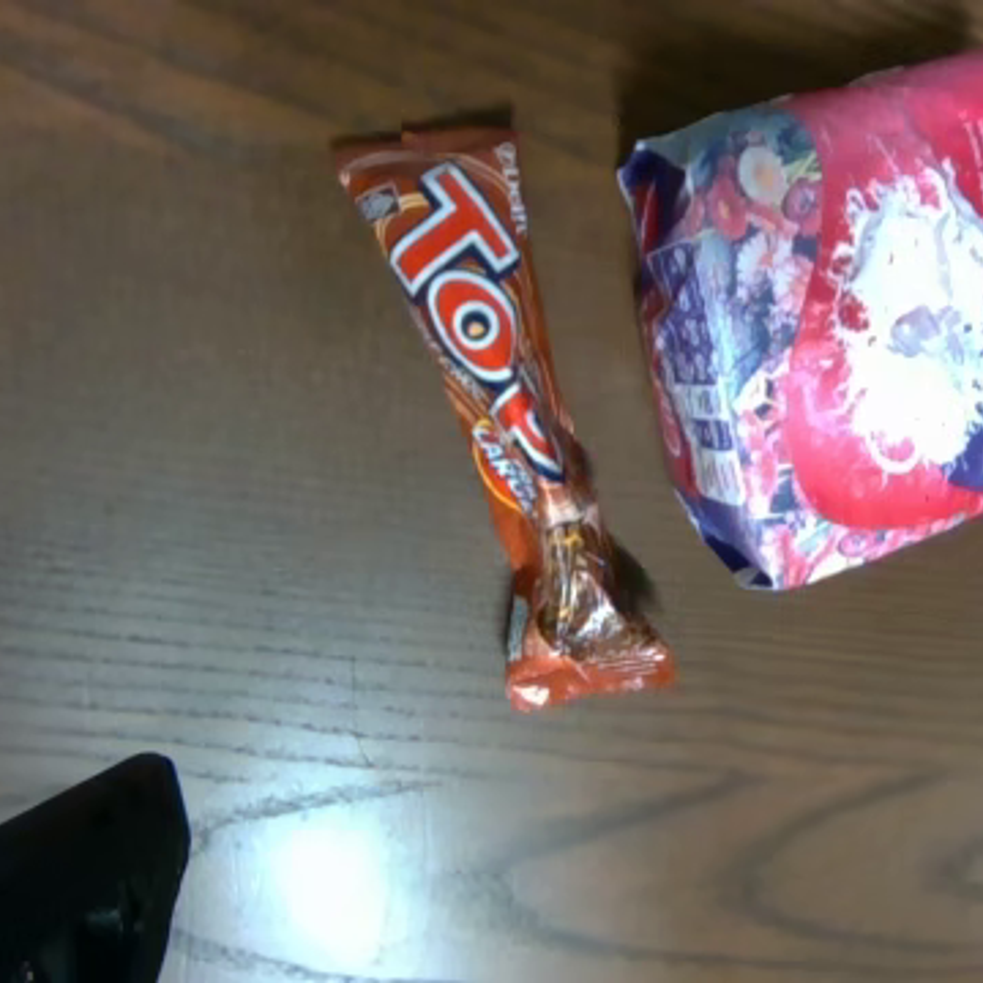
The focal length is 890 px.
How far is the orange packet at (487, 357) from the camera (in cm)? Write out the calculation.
Actual size ≈ 16.8 cm
Edge pixels: (420, 133), (587, 690)
Apparent size = √((587 - 420)² + (690 - 133)²) = 581 px
Distance from the camera = focal length · actual size / apparent size = 890 · 16.8 / 581 = 25.7 cm
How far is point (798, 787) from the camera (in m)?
0.334
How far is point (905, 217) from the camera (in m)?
0.231
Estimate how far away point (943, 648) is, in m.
0.343
